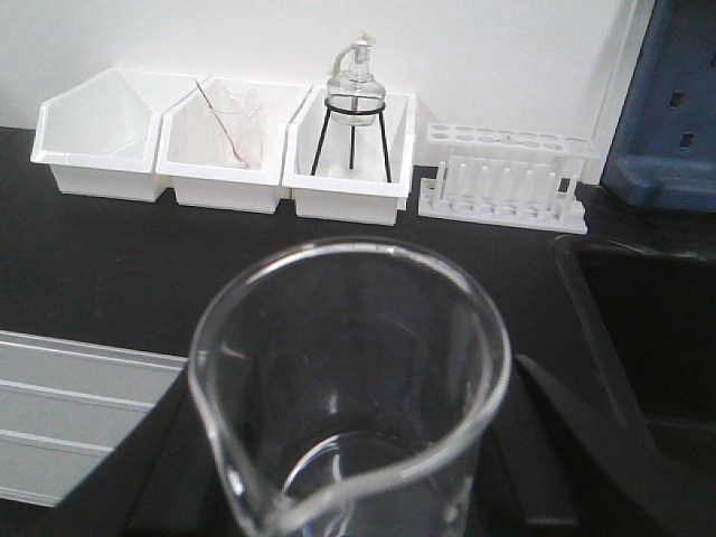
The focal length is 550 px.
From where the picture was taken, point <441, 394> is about 0.119 meters away.
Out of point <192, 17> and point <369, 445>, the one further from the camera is point <192, 17>.
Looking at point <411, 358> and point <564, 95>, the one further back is point <564, 95>.
